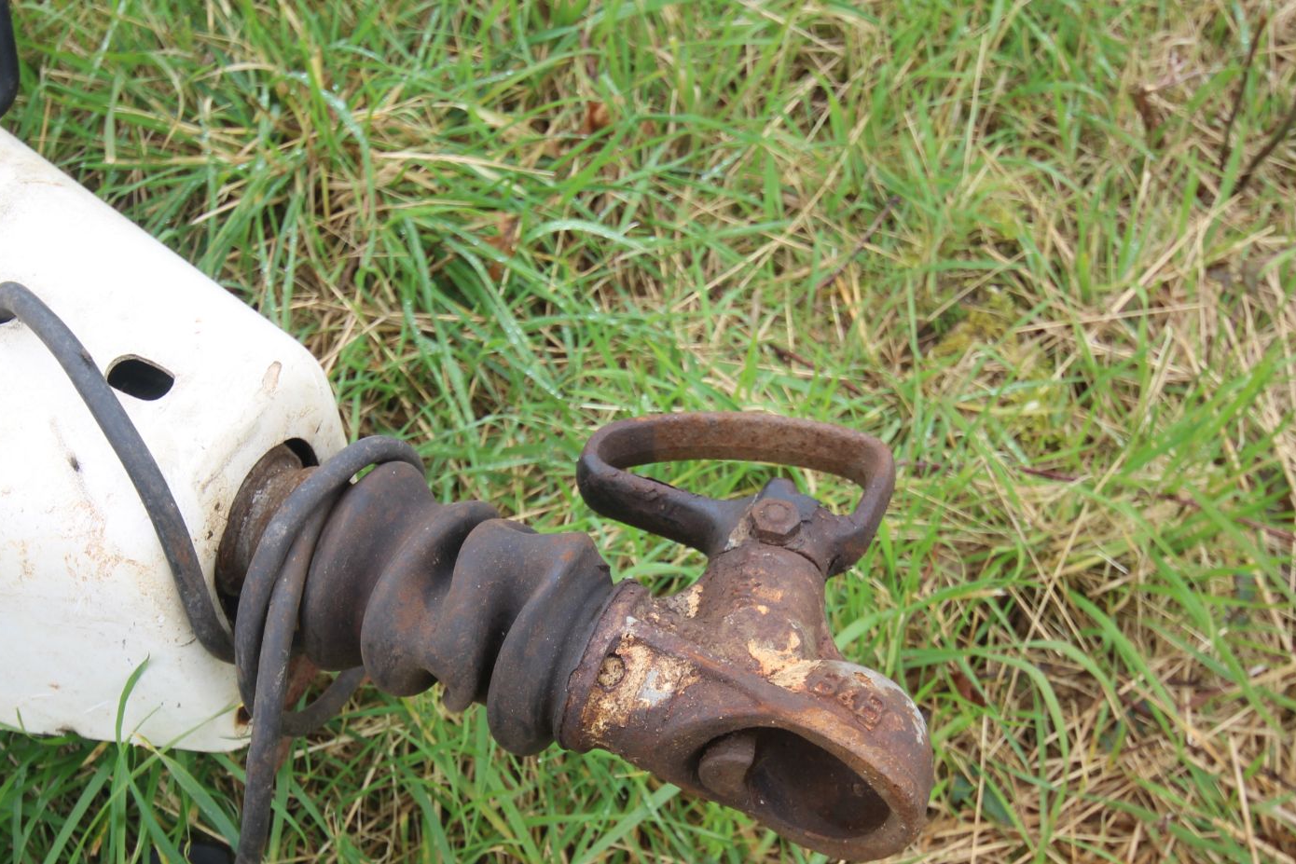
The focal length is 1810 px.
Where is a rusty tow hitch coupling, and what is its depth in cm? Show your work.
Pixel: (585, 628)
Edge pixels: (219, 574), (912, 704)
Apparent span = sqrt((912 - 219)^2 + (704 - 574)^2) = 705 px
True span ≈ 30.6 cm
Depth = focal length * true span / apparent span = 1810 * 30.6 / 705 = 78.6 cm
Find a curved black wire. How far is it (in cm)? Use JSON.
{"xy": [261, 582], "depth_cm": 80.3}
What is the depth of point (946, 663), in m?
1.140
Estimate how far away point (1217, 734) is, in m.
1.165
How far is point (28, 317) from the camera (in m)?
0.823
